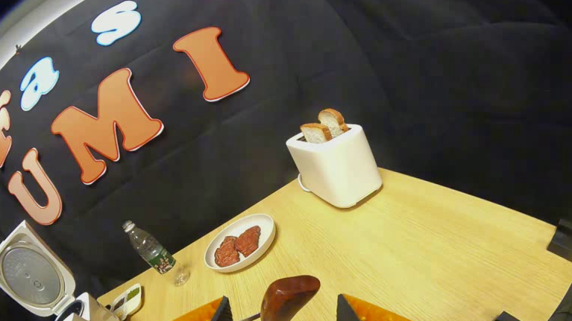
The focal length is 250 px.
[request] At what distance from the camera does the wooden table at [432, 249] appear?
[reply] 25.4 centimetres.
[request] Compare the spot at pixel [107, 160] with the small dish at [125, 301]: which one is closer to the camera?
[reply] The small dish at [125, 301].
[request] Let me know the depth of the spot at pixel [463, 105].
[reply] 55.9 centimetres.
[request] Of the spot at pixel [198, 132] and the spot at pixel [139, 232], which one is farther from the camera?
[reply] The spot at pixel [198, 132].
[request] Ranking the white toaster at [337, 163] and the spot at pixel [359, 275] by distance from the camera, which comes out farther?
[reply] The white toaster at [337, 163].
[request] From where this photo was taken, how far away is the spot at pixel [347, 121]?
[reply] 83.9 centimetres.
